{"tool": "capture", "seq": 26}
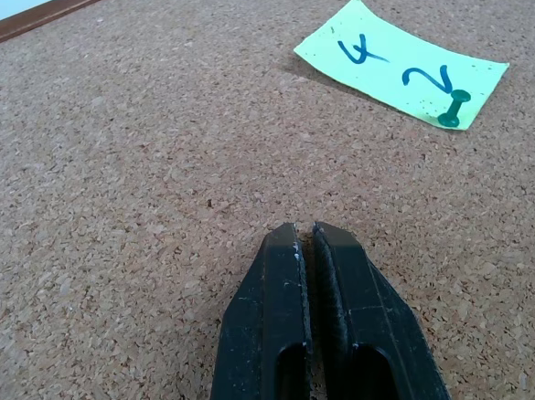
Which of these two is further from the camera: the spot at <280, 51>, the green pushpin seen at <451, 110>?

the spot at <280, 51>

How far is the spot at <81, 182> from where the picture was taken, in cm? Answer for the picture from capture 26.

~12.4 cm

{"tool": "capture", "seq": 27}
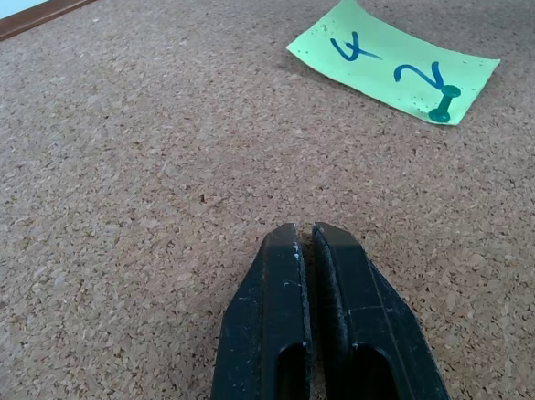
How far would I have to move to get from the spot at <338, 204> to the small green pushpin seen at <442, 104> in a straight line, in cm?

~6.7 cm

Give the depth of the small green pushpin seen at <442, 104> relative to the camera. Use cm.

~14.3 cm

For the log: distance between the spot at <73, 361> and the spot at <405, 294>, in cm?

~8.9 cm

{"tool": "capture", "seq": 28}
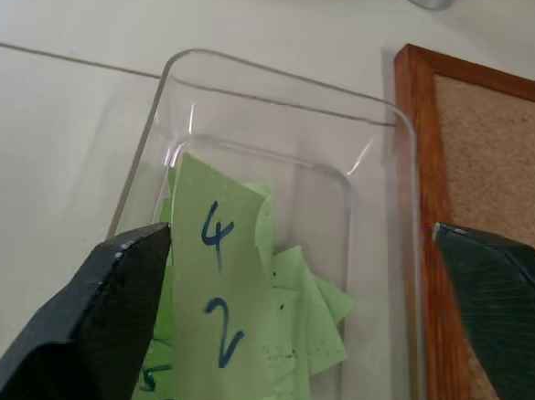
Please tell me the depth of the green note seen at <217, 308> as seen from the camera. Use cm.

~13.0 cm

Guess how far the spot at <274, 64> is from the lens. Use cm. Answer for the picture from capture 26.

~16.6 cm

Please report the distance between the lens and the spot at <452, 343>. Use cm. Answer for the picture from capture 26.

~9.0 cm

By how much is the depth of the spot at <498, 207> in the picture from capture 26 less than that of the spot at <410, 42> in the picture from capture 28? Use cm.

15.4 cm

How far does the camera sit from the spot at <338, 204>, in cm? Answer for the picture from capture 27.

~11.6 cm

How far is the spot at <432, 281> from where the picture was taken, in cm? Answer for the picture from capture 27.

~10.0 cm

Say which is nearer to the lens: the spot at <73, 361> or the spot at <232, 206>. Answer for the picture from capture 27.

the spot at <73, 361>

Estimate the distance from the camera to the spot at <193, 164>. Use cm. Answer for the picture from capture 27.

~12.8 cm

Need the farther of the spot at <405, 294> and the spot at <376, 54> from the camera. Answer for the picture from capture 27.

the spot at <376, 54>

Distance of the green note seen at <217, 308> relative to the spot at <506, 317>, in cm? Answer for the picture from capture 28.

~9.0 cm

